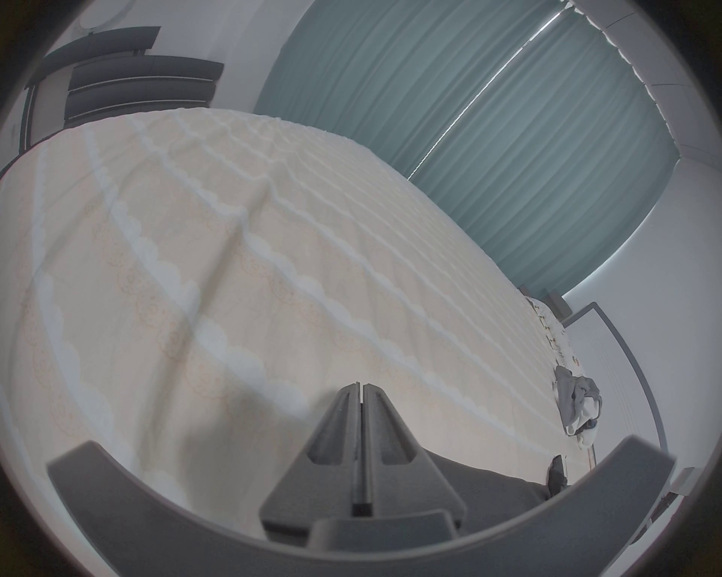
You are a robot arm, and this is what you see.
Measured from the camera, the spot at pixel (x=416, y=223) sits behind the spot at pixel (x=322, y=355) by 326 mm.
Measured from the camera, the spot at pixel (x=221, y=216) sits behind the spot at pixel (x=330, y=388) by 24 mm.
Measured from the camera, the spot at pixel (x=484, y=153) sits behind the spot at pixel (x=282, y=374) by 957 mm.
From where the picture was taken, the spot at pixel (x=239, y=356) is about 94 mm away.
